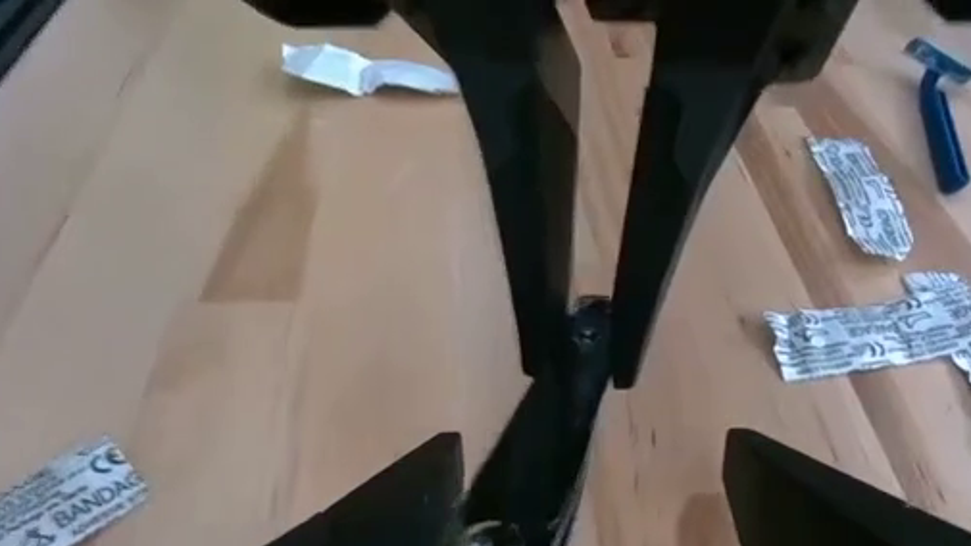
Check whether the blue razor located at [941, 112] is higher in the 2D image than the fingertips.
Yes.
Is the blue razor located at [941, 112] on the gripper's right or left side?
Right.
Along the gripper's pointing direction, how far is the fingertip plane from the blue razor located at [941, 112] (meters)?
0.241 meters.
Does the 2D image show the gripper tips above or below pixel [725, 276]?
Below.
